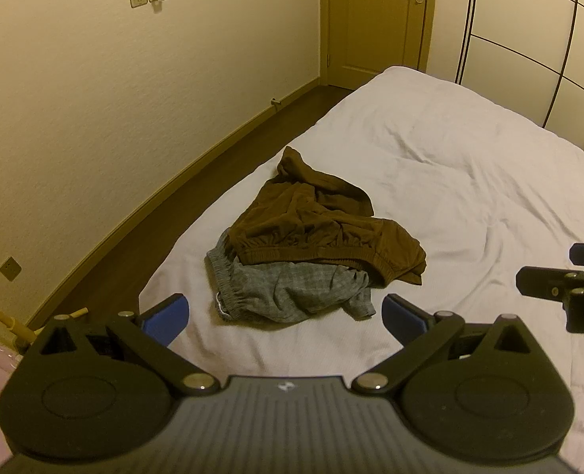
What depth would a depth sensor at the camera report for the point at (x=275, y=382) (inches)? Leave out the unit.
2.4
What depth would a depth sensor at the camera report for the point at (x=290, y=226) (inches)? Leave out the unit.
19.3
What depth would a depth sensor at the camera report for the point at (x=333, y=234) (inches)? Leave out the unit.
19.4
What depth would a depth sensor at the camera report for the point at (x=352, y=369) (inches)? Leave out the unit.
16.8
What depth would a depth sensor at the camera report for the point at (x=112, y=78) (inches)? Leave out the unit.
38.2
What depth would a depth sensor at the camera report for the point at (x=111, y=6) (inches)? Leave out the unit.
30.1
